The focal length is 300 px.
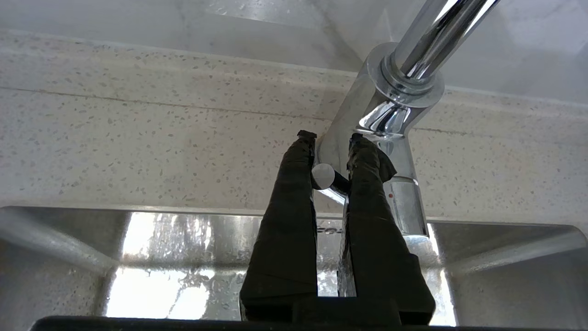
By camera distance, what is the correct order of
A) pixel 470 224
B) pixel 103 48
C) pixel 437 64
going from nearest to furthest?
pixel 437 64 < pixel 103 48 < pixel 470 224

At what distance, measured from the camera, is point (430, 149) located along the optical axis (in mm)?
255

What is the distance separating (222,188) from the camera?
0.22 metres

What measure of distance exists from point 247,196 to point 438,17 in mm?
158

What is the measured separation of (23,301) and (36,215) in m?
0.07

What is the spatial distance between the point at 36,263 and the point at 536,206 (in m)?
0.39

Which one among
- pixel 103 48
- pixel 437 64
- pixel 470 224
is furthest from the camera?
pixel 470 224

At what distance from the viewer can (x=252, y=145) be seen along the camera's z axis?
9.22 inches

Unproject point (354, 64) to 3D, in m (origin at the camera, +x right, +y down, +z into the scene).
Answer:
(0.044, -0.078, 0.219)

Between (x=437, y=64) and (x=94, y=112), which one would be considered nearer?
(x=437, y=64)

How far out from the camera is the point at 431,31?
142mm

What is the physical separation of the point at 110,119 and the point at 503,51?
0.938 feet

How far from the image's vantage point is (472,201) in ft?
0.80

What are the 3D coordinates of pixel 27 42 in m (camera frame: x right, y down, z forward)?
(-0.174, -0.083, 0.193)

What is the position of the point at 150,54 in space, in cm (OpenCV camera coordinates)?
(-9.9, -8.0, 20.5)

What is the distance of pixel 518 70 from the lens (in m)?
0.22

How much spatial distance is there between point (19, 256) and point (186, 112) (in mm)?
148

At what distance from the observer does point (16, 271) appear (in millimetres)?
201

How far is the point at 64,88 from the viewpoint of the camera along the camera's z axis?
21.5cm

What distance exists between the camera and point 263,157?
232mm

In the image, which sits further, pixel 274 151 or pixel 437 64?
pixel 274 151
